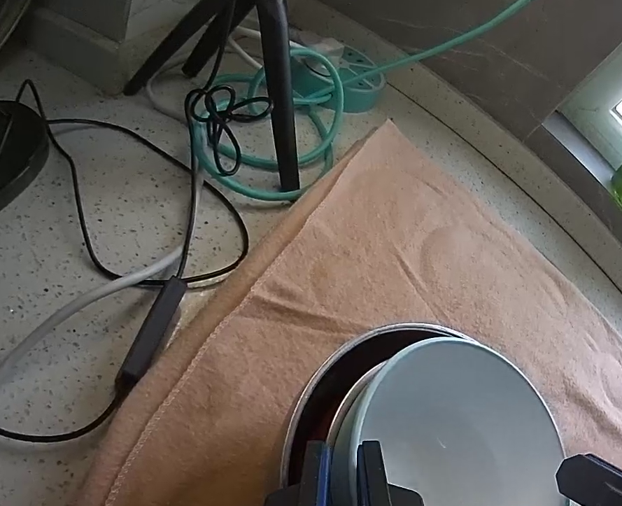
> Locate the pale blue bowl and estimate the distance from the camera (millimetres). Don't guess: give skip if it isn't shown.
<457, 437>, 154 mm
